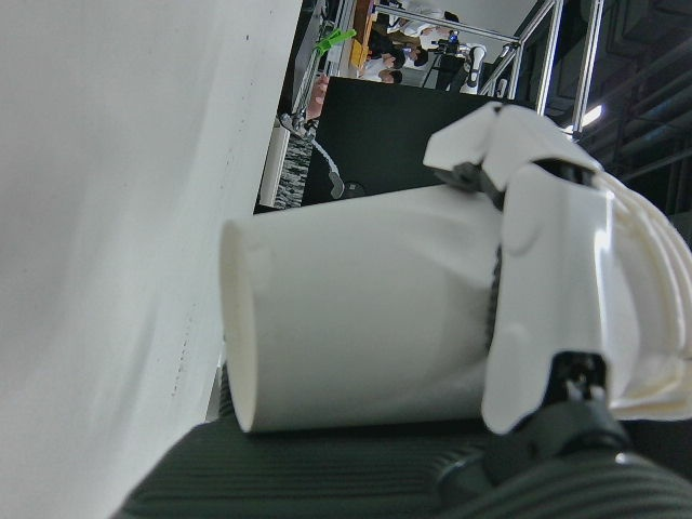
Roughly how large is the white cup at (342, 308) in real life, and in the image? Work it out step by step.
True span ≈ 5.9 cm
Opposite edges: (224, 316), (488, 300)
Span in the image = √((488 - 224)² + (316 - 300)²) = 264 px
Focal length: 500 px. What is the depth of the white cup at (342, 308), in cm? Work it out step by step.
Depth = focal length · true span / span in the image = 500 · 5.9 / 264 = 11.2 cm
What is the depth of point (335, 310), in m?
0.104
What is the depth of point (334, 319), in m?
0.104
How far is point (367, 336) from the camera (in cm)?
10.4
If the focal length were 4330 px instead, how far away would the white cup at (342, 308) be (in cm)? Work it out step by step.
Depth = focal length · true span / span in the image = 4330 · 5.9 / 264 = 96.8 cm
